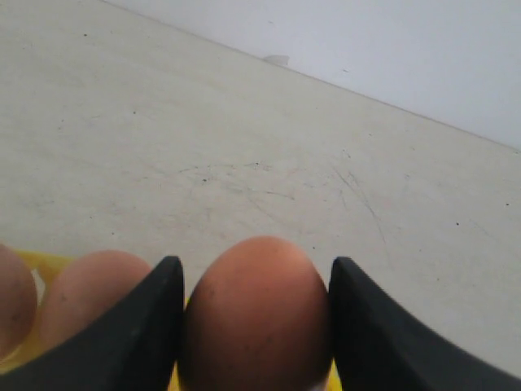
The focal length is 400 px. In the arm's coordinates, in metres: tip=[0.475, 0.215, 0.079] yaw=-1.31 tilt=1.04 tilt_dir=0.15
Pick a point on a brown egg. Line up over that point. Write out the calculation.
Brown egg: at (256, 317)
Spot straight below the gripper: (257, 285)
Offset right in the image ≈ -0.003 m
Offset up in the image ≈ -0.016 m
Image right, in the arm's axes = (cos(yaw), sin(yaw)) = (cos(-1.31), sin(-1.31)) = (0.258, -0.966)
Image up, in the arm's axes = (-sin(yaw), cos(yaw)) = (0.966, 0.258)
Move = offset right × image right + offset up × image up = -0.003 × (0.258, -0.966) + (-0.016) × (0.966, 0.258) = (-0.016, -0.001) m
Goal = tip + move = (0.475, 0.215) + (-0.016, -0.001) = (0.459, 0.214) m
Length of the move = √((-0.016)² + (-0.001)²) = 0.016 m
Lined up before moving (within 0.02 m)? 0.016 < 0.02, so yes
